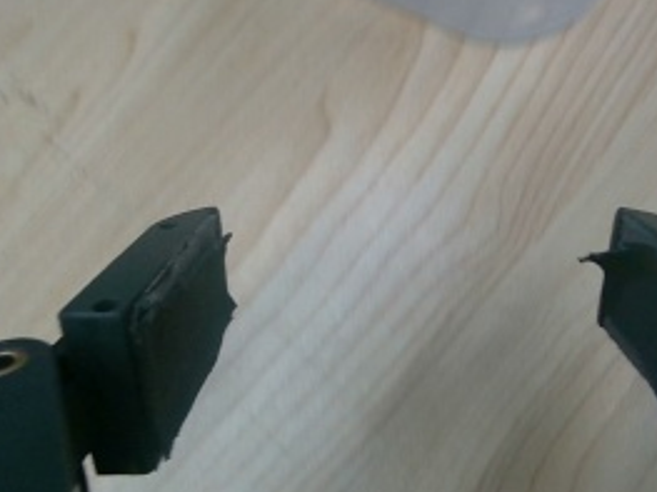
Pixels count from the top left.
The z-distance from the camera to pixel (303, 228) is 16.3 centimetres.
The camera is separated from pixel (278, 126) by 18.1 centimetres.
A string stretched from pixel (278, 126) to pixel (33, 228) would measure 9.6 centimetres.
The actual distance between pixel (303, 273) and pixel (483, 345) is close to 5.5 centimetres.
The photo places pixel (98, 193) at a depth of 19.7 centimetres.
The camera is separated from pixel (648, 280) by 8.6 centimetres.
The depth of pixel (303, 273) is 15.7 centimetres.
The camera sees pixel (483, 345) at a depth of 13.3 centimetres.
